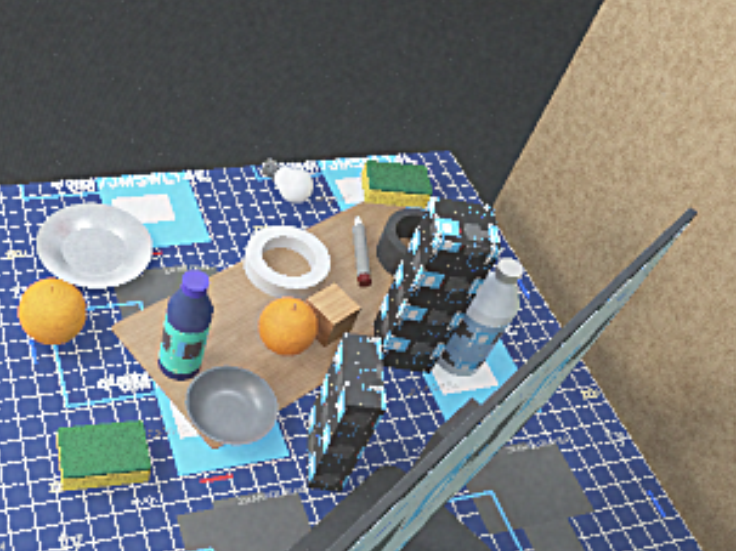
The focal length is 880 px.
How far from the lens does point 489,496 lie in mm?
1074

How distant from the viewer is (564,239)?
1.53 m

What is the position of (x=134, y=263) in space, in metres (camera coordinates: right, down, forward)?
(-0.307, -0.017, 1.144)

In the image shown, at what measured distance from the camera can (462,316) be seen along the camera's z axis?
1.09 m

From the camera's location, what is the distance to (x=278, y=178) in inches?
51.25

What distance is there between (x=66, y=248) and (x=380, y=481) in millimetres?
509

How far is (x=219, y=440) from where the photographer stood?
0.99m

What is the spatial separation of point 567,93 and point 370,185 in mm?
372

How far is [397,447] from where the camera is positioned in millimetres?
1082

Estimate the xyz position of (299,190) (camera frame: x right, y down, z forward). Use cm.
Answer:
(-9.9, -12.3, 128.9)

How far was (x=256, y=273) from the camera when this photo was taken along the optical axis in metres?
1.18

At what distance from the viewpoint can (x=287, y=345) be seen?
108.4 cm

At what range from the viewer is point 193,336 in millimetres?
991

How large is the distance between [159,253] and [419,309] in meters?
0.37

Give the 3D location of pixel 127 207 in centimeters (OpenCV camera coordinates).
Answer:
(-33.9, -9.8, 122.4)
